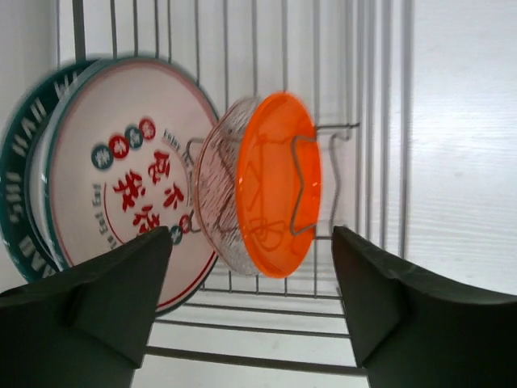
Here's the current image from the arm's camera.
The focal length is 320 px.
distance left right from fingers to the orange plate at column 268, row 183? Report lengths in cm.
1 centimeter to the right, roughly.
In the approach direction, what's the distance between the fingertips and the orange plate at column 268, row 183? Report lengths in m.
Looks like 0.07 meters.
